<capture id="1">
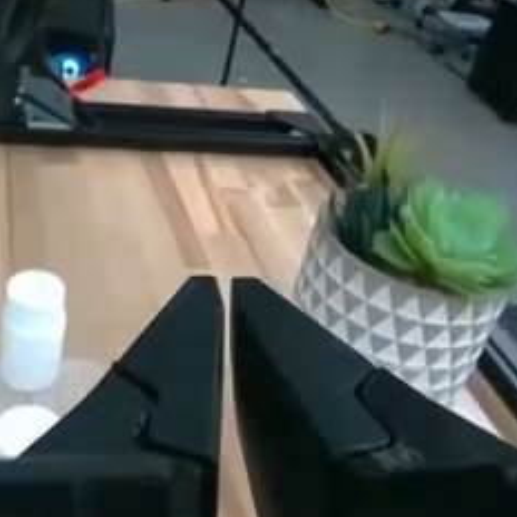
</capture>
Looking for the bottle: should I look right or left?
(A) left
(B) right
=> A
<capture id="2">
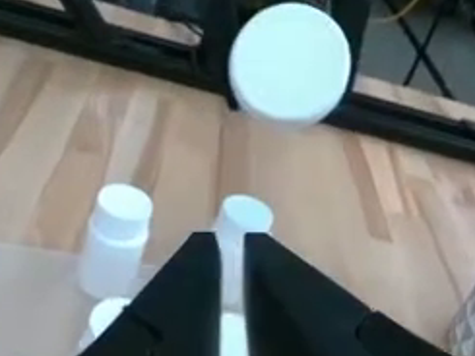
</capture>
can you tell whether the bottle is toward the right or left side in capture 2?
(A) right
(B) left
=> B
